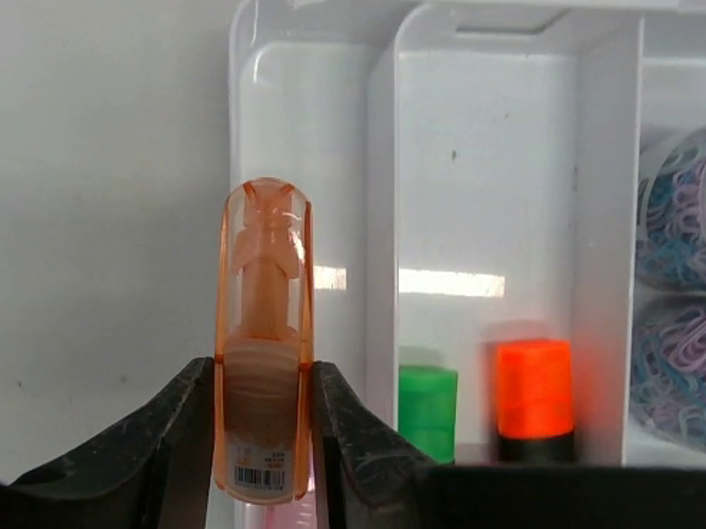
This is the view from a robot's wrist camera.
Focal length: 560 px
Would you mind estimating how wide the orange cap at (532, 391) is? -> Around 1.0 inches across.
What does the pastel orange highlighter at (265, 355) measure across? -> roughly 0.9 inches
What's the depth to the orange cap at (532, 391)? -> That's 7.7 inches.
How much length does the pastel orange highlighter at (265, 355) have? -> That's around 3.1 inches.
